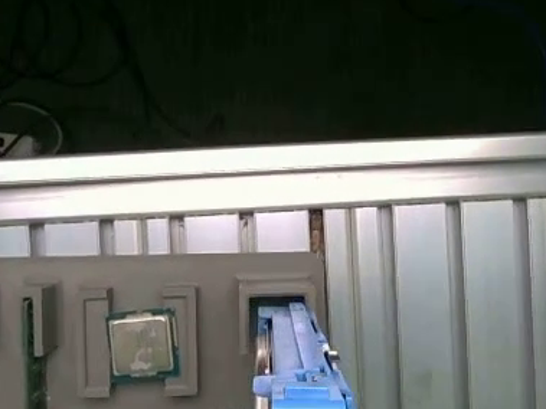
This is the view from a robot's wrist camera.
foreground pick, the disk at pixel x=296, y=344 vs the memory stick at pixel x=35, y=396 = disk
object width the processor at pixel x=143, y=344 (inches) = 1.4
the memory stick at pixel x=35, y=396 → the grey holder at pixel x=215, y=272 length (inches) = 4.5
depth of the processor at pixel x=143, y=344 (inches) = 12.0
